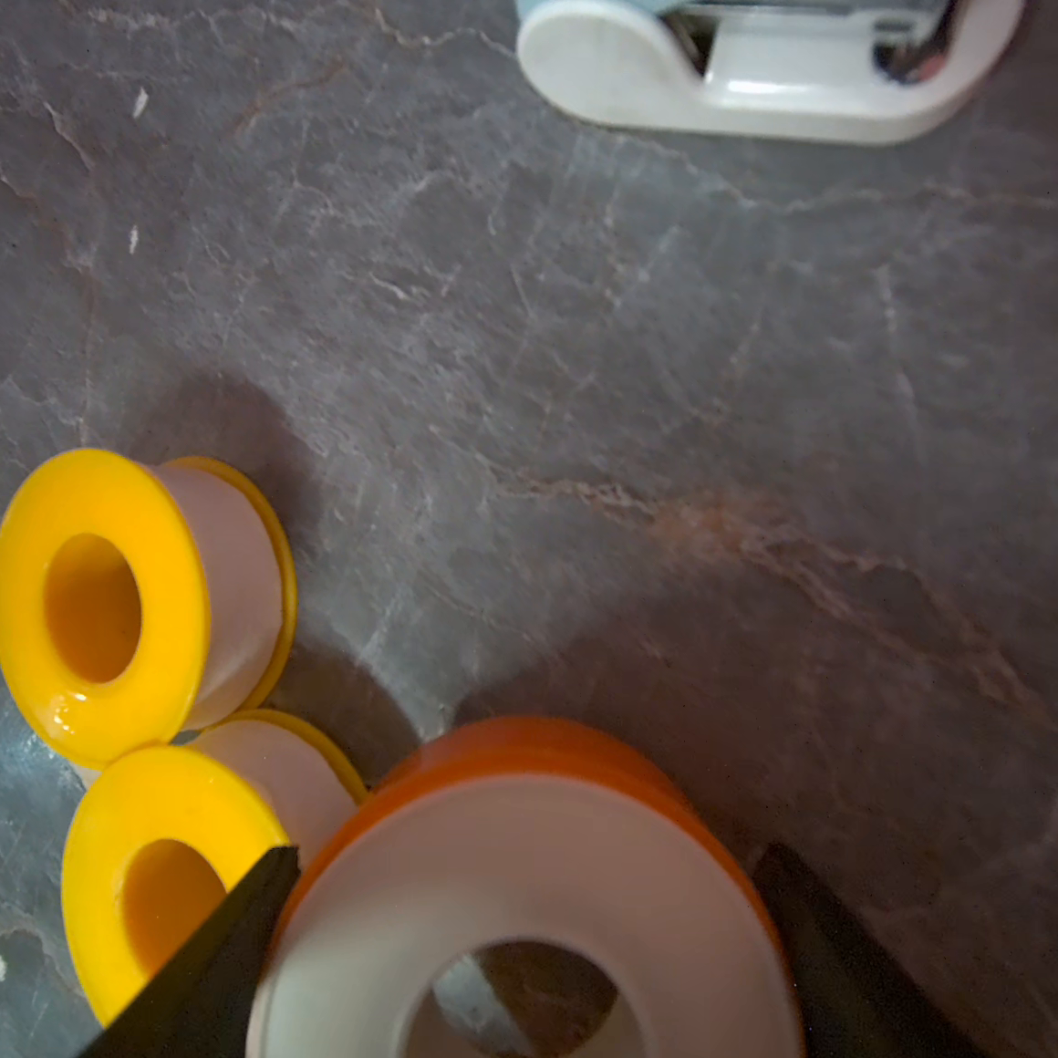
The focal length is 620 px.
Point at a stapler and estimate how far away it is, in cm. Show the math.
Location: (804, 70)
Opposite edges: (523, 72), (987, 72)
Apparent size = 987 − 523 = 464 px
Real size ≈ 6.5 cm
Depth = focal length × real size ÷ apparent size = 620 × 6.5 ÷ 464 = 8.7 cm
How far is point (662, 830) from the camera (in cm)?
7.5
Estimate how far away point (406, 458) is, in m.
0.121
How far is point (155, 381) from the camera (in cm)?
14.2
